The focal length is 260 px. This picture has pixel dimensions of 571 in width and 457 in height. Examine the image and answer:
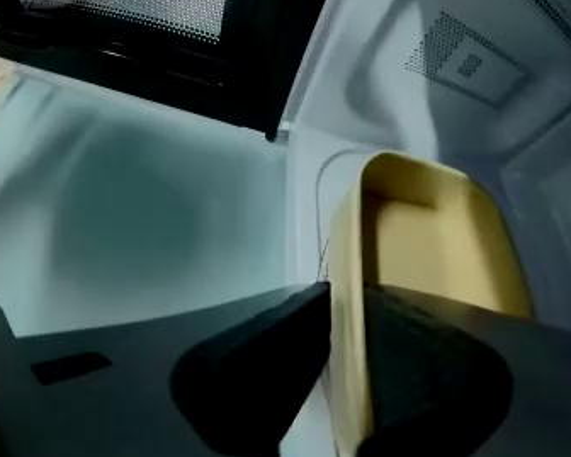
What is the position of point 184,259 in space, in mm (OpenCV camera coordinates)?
(-74, 24, 197)

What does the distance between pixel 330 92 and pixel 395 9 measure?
0.270ft

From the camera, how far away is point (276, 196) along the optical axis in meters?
0.22

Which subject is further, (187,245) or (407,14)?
(187,245)

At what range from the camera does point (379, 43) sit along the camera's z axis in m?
0.13

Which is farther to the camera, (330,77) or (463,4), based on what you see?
(330,77)

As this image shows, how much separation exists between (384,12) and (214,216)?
19.0 centimetres

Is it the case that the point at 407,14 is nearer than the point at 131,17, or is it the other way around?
the point at 407,14

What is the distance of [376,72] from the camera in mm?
156

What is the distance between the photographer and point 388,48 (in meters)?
0.14

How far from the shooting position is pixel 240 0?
13.3cm

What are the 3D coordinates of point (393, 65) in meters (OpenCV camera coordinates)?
(0.075, -0.117, 0.148)

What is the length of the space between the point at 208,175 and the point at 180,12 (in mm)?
129

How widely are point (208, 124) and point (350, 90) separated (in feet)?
0.43

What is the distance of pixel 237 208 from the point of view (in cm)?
21.3

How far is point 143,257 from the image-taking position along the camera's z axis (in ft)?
0.63

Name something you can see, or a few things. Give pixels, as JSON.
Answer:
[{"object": "yellow container", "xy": [435, 245]}]

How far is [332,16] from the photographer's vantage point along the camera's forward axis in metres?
0.12
